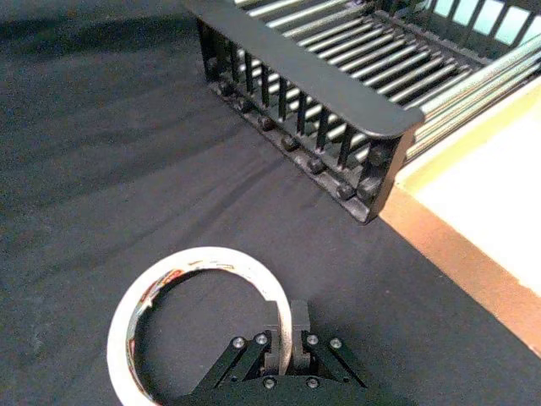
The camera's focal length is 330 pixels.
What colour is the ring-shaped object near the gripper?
The ring-shaped object is white.

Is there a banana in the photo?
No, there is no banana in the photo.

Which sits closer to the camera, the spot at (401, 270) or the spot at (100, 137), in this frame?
spot at (401, 270)

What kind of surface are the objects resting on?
A dark cloth

